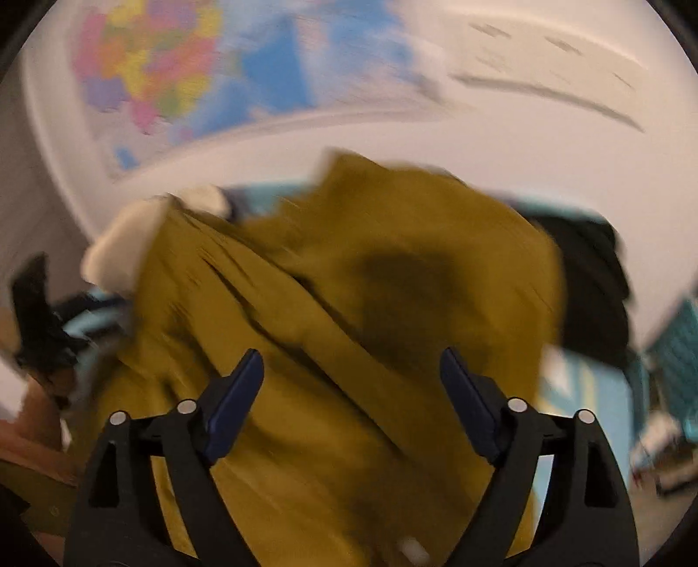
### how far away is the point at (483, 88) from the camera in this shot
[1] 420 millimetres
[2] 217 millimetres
2

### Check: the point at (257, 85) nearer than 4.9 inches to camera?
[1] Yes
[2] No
2

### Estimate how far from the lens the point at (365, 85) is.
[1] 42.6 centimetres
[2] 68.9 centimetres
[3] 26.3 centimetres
3

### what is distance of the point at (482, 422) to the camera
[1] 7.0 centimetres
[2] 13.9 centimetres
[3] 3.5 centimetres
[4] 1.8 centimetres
1

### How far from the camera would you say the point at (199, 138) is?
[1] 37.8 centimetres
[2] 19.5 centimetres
1

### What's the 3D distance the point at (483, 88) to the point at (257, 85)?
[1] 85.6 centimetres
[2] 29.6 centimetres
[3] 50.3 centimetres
2

